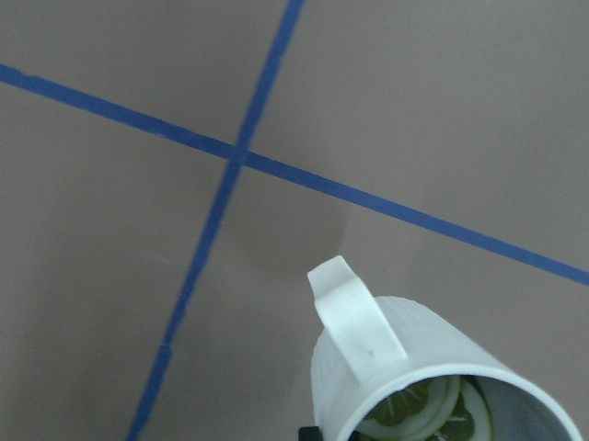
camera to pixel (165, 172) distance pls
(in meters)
about 0.273 meters
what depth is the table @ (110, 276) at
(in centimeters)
about 27.8 centimeters
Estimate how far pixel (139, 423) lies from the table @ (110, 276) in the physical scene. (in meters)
about 0.107 meters
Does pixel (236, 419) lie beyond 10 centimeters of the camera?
yes
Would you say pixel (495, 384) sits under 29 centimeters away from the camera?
yes
